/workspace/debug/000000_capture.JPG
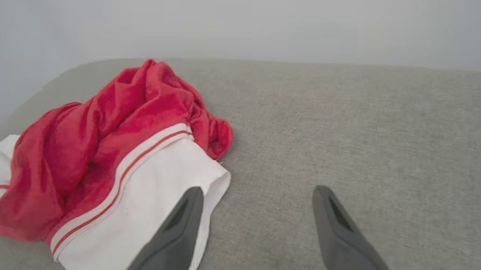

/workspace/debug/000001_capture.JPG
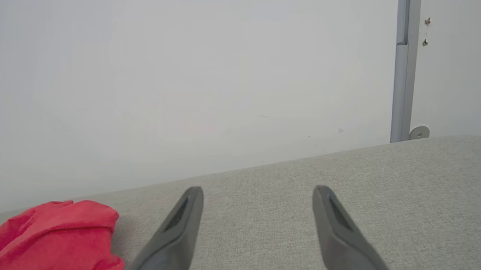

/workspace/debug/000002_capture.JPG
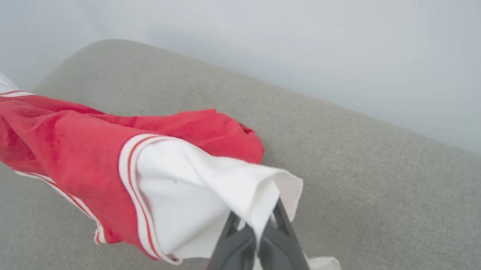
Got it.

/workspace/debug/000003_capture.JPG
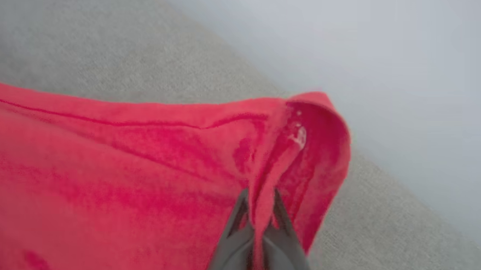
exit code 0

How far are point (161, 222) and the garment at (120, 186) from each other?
0.044 meters
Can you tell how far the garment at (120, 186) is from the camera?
0.217 meters
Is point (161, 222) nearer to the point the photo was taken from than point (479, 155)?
yes
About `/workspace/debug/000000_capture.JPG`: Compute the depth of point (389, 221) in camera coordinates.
0.171 meters
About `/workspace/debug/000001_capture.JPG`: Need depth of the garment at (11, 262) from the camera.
0.246 meters
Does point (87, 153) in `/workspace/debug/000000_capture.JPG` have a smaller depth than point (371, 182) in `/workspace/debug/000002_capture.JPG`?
yes
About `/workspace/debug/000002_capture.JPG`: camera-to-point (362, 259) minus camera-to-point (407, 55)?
-0.130 meters
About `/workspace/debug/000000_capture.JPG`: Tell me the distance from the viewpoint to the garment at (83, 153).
0.233 meters
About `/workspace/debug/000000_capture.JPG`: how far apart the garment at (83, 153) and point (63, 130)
0.027 meters
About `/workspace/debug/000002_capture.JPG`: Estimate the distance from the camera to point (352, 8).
0.392 meters
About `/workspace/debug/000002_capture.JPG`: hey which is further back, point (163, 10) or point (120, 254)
point (163, 10)
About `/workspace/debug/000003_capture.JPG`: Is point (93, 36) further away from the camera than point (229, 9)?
no
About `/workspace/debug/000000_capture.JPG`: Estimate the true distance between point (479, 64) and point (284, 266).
0.408 meters
